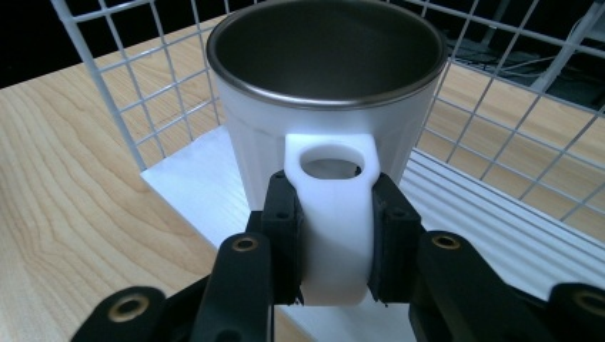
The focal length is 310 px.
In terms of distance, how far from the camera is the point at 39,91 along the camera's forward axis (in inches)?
11.83

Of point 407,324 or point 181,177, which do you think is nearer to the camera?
point 407,324

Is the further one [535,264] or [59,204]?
[59,204]

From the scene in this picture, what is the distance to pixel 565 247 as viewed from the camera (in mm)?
183

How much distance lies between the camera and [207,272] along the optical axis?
181mm

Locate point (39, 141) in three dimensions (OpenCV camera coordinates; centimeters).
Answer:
(-21.6, -2.4, 25.2)

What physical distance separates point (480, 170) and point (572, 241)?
0.240 feet

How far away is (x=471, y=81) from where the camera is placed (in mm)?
336

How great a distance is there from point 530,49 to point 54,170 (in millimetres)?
2267

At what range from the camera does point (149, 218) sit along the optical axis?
205 mm

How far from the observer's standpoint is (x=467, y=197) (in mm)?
207

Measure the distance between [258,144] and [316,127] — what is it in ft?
0.07

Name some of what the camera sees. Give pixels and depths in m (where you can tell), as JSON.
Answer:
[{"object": "white shelf floor", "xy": [457, 214], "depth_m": 0.198}, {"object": "mug", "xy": [324, 86]}]

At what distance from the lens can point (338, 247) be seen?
76mm

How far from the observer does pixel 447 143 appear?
259 millimetres

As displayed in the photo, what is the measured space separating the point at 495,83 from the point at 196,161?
32.3 cm

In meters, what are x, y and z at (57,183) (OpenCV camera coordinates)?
(-0.178, 0.009, 0.224)
